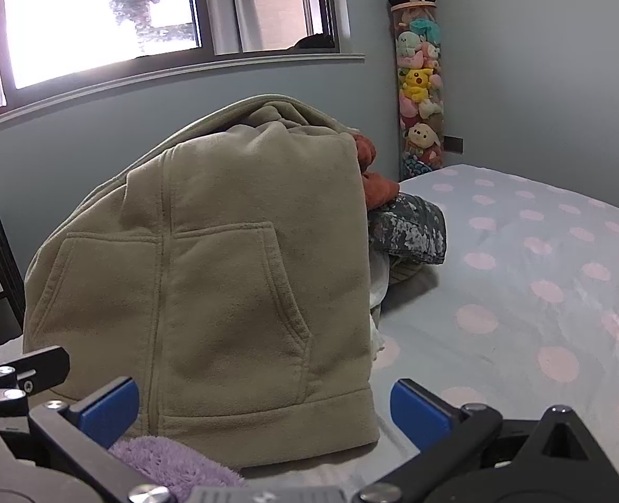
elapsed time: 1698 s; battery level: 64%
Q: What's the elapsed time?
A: 1698 s
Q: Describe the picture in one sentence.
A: A robot gripper faces a beige zip-up garment draped over a pile of clothes on a polka-dot bed, with a tall clear tube of plush toys in the corner and a window behind.
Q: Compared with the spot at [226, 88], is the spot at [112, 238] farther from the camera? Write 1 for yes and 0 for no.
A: 0
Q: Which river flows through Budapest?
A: The Danube flows through Budapest.
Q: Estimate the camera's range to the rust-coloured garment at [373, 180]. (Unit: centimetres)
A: roughly 58.0 cm
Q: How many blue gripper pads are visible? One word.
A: Two
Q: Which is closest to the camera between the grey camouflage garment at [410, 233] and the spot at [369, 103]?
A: the grey camouflage garment at [410, 233]
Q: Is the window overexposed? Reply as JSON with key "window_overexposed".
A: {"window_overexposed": true}
